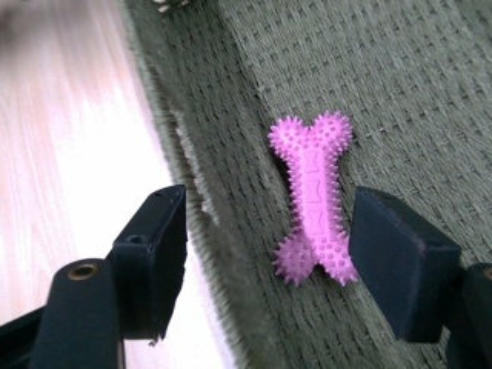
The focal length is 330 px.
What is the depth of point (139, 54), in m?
0.169
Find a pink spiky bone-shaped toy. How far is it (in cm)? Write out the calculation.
Pixel: (309, 146)
Edges: (310, 127), (314, 265)
Apparent size = sqrt((314 - 310)^2 + (265 - 127)^2) = 138 px
True size: about 9.6 cm
Depth = focal length * true size / apparent size = 330 * 9.6 / 138 = 23.0 cm
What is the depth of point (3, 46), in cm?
36.8
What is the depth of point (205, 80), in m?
0.293
